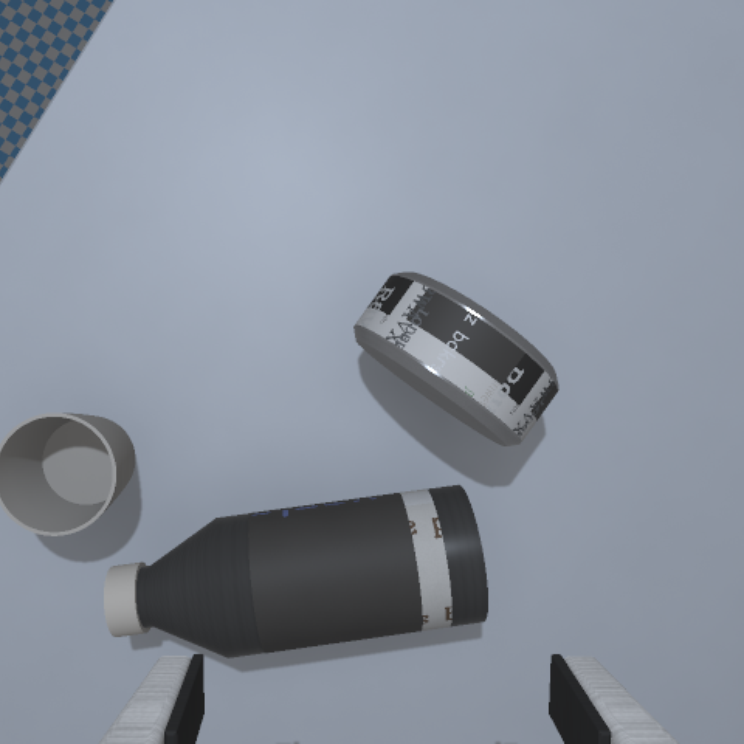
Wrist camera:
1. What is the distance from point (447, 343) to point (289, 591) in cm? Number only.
12
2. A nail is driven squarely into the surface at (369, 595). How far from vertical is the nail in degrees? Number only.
7
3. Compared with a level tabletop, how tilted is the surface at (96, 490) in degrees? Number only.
0
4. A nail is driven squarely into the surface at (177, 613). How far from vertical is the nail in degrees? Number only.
29
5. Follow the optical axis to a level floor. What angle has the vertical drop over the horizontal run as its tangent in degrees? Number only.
85
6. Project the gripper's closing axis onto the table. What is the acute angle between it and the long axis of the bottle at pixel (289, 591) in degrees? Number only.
8
